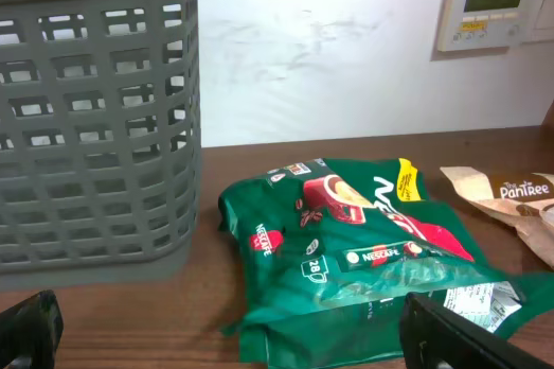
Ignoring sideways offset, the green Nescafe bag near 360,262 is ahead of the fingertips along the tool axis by 0.115 m.
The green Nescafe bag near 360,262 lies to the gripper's right.
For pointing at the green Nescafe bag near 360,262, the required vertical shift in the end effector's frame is down.
